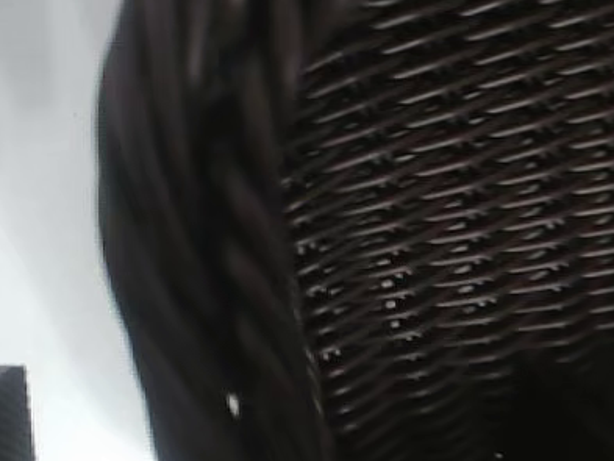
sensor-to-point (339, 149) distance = 8 inches
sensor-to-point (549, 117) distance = 9 inches
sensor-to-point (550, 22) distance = 8 inches
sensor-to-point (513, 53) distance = 8 inches
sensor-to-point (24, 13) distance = 7 inches
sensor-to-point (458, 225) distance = 9 inches
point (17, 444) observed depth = 4 inches
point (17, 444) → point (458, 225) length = 6 inches
